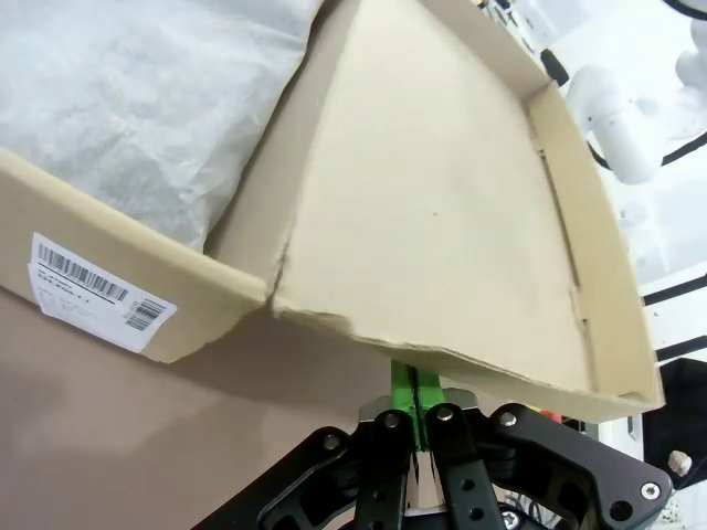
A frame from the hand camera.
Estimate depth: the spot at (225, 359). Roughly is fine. 22 cm
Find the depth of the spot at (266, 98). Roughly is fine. 19 cm
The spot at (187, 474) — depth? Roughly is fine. 18 cm
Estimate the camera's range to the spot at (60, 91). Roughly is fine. 11 cm
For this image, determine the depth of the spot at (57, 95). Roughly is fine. 11 cm
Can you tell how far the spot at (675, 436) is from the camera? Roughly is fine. 89 cm
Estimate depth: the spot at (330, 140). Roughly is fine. 15 cm
